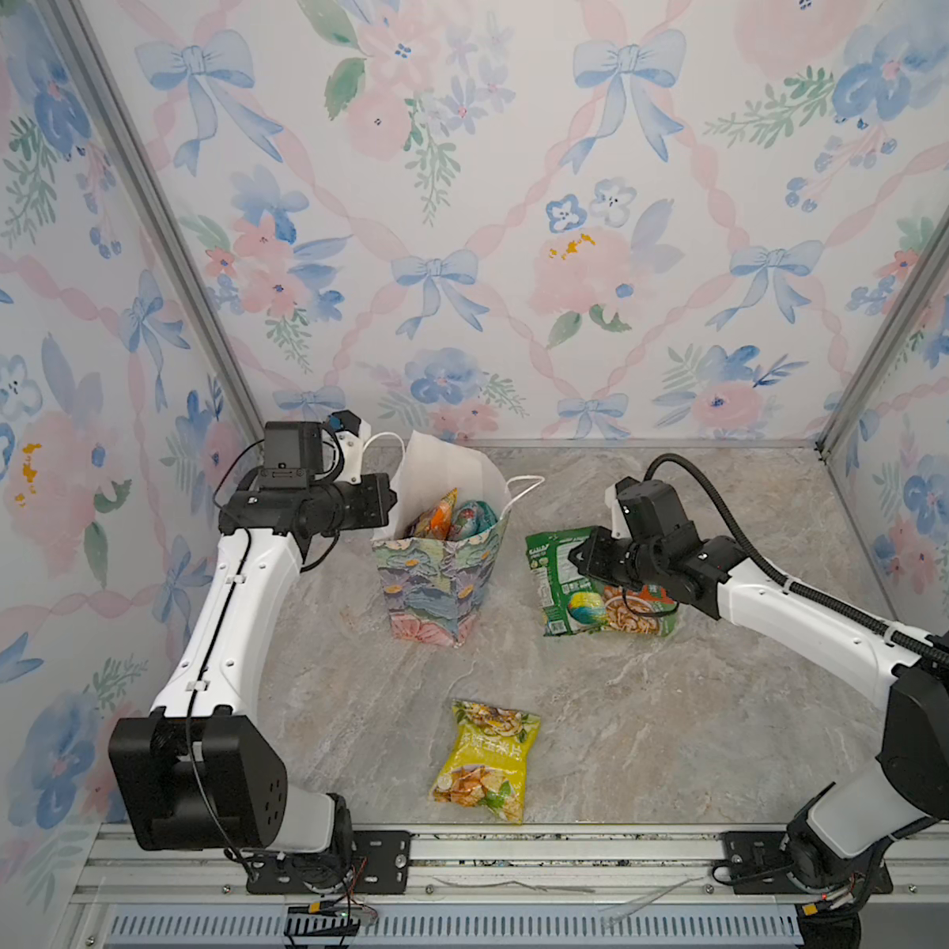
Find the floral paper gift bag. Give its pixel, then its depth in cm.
(438, 591), 83.9 cm
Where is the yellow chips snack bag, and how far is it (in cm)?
(485, 763), 80.1 cm
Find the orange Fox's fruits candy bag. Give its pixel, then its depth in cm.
(436, 522), 88.6 cm
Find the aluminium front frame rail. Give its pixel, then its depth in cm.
(471, 886), 74.2 cm
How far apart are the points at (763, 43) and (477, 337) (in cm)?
57.7
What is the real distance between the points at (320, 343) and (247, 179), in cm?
28.5
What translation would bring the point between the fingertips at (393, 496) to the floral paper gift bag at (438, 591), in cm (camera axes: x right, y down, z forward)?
6.1, 13.5, 1.6
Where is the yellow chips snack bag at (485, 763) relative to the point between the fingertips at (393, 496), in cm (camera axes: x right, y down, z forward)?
13.0, 36.3, -2.2
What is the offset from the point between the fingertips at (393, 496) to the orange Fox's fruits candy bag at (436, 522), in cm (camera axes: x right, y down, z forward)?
5.3, 3.8, 6.3
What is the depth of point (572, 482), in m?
1.178
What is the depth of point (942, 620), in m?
0.932
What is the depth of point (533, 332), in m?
1.075
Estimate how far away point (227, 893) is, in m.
0.734
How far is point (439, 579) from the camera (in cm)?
81.9
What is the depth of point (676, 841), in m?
0.785
